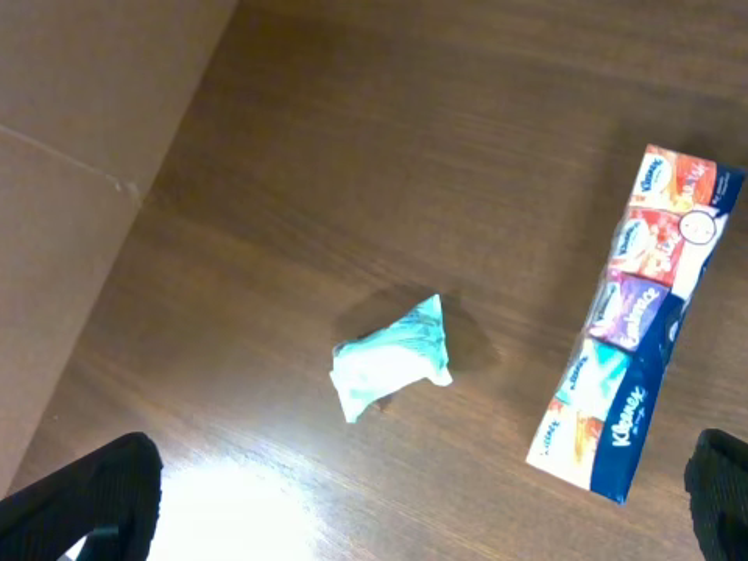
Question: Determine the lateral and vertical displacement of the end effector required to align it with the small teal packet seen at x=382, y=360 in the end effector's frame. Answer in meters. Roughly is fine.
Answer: Move the gripper 0.05 meters left and 0.18 meters down.

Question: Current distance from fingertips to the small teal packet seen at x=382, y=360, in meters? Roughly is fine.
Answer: Distance is 0.35 meters.

